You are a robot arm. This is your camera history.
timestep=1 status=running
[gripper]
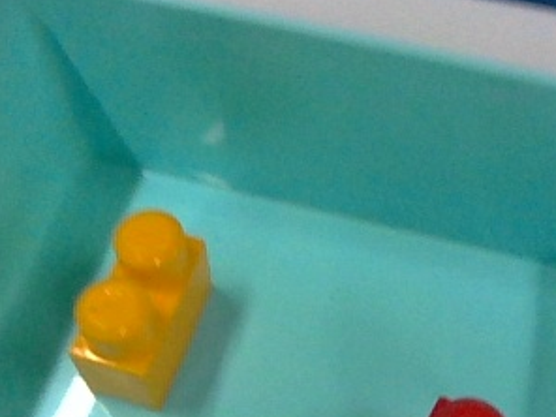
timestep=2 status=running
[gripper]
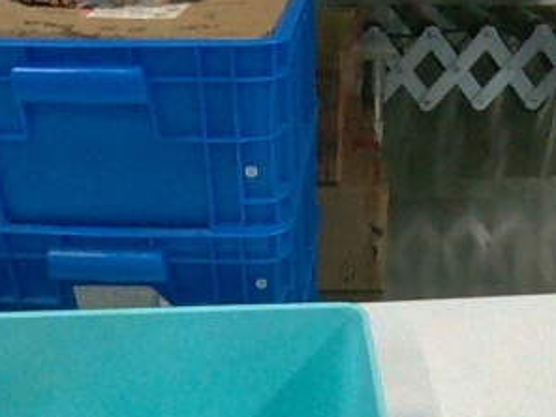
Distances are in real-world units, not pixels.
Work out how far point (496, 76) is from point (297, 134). 0.913 meters.
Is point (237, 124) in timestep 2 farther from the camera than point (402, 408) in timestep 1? Yes.
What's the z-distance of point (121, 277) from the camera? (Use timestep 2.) 0.673 meters.
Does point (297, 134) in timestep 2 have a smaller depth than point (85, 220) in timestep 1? No.
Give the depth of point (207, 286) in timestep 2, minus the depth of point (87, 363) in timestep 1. 0.405 meters.
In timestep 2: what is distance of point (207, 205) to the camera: 0.656 meters.
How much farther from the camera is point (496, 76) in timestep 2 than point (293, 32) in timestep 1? 1.257 meters.
